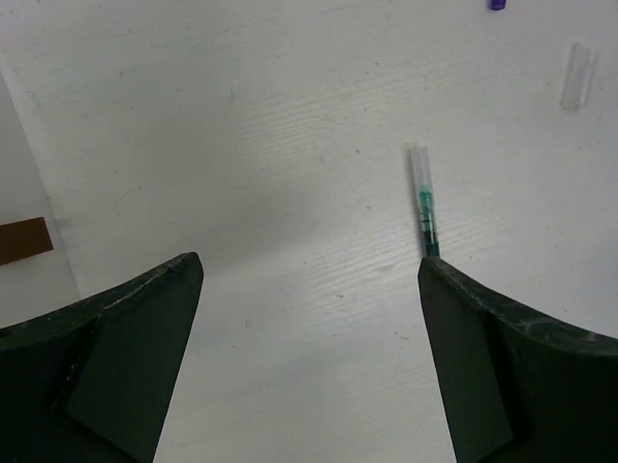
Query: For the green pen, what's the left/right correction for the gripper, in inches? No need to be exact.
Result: right by 3 in
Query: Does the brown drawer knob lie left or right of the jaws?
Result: left
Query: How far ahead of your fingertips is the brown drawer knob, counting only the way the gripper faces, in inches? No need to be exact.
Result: 2 in
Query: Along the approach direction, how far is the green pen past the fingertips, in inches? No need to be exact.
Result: 4 in
